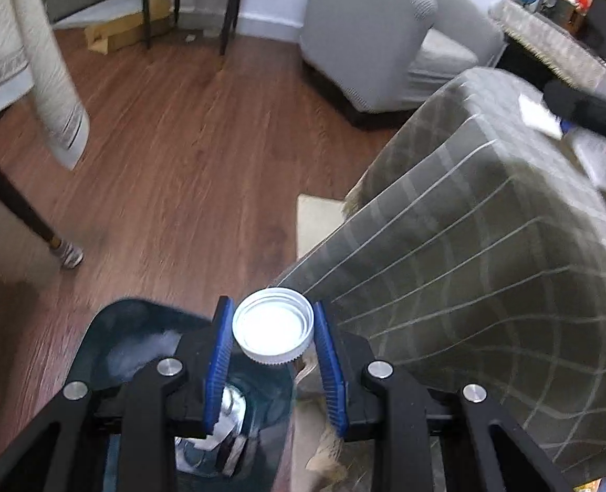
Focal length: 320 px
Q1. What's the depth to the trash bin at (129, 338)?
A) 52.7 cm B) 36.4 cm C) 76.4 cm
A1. B

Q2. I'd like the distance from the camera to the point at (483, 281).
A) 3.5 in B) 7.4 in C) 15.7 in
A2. B

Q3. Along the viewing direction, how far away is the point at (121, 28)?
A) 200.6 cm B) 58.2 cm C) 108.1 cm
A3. C

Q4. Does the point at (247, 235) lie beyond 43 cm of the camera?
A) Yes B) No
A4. A

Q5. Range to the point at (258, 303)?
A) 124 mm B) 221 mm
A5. A

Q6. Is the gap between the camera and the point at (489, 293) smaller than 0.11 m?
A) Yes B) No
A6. B

